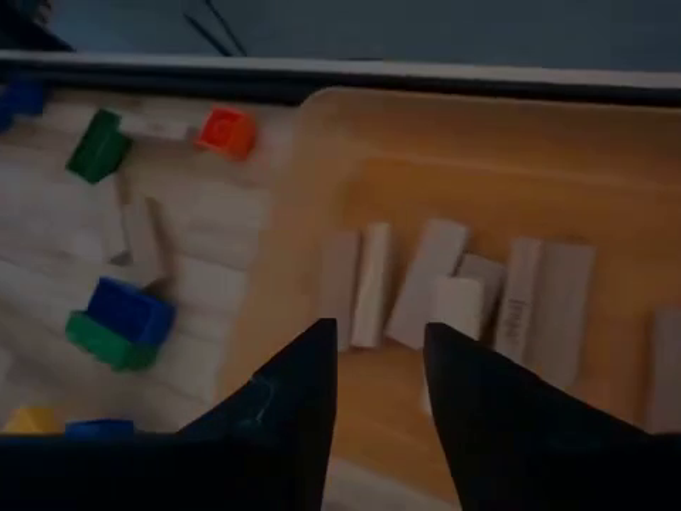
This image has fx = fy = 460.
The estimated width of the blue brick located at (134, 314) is 3.4 centimetres.
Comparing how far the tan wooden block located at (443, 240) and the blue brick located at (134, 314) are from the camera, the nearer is the tan wooden block.
